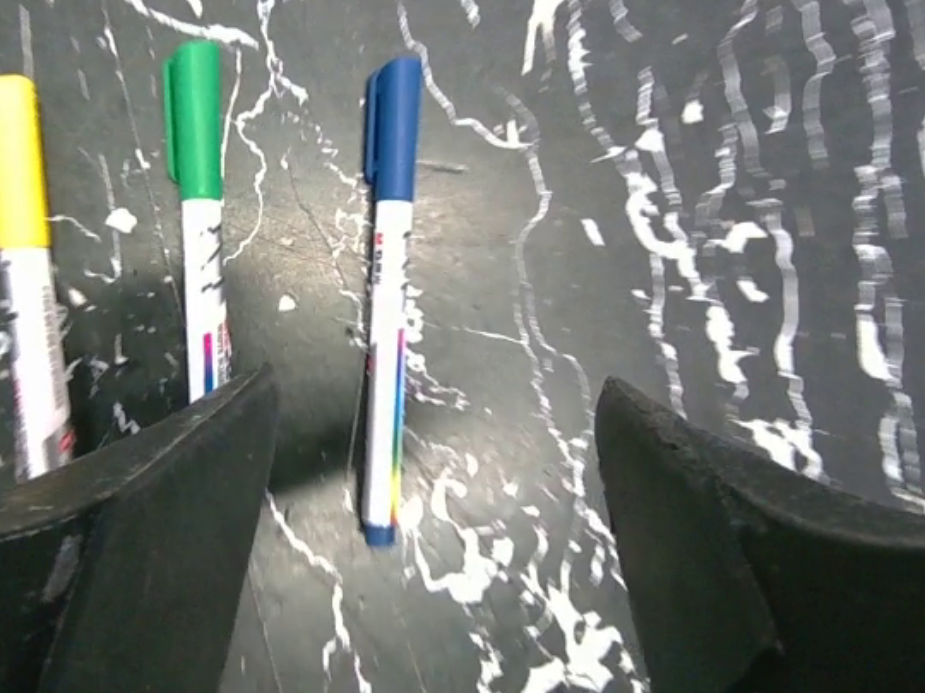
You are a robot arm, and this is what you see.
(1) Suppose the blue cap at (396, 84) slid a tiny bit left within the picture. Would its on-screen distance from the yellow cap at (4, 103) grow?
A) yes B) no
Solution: B
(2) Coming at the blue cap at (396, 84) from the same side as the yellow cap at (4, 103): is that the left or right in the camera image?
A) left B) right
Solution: A
